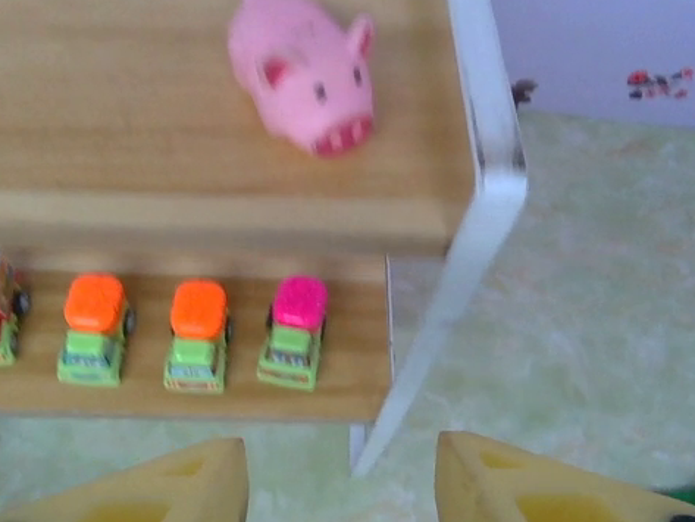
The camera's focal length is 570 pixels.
> How far away does the pink pig located at (301, 84) sit from the point where this was shot?
[A] 13.7 centimetres
[B] 22.6 centimetres
A
> Depth of the shelf located at (80, 61) from the viewer?
[A] 10.9 centimetres
[B] 7.2 centimetres
[C] 24.6 centimetres
[D] 16.4 centimetres
D
> Measure the pink pig located at (301, 84) to the spot at pixel (620, 266), straight line.
[A] 48.9 centimetres
[B] 72.9 centimetres
A
> Which of these is closer to the viewer: the spot at pixel (573, 196) or the spot at pixel (522, 458)?
[A] the spot at pixel (522, 458)
[B] the spot at pixel (573, 196)
A
> Which one is farther, camera-wise: the spot at pixel (356, 506) or the spot at pixel (663, 383)?
[A] the spot at pixel (356, 506)
[B] the spot at pixel (663, 383)
B
> Please report the distance between the lens and the spot at pixel (544, 288).
[A] 24.5 centimetres
[B] 52.6 centimetres
B
> Is the spot at pixel (691, 312) less than 100 centimetres away from where the picture was taken?
[A] No
[B] Yes
B
